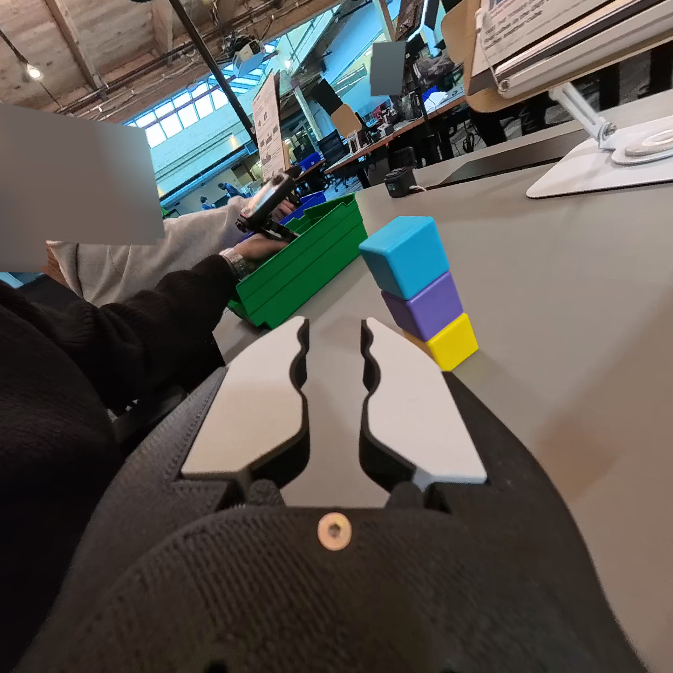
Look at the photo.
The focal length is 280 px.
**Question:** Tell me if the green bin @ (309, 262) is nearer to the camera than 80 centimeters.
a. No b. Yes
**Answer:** b

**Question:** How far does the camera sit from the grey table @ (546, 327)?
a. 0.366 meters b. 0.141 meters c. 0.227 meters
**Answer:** c

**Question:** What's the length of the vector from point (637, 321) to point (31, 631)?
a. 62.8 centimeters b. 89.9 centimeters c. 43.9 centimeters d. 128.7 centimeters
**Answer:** c

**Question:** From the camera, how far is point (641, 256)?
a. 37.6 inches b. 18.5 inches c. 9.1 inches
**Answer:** c

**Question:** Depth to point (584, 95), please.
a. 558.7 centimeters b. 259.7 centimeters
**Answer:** b

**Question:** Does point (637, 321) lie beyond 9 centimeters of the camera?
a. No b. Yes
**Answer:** b

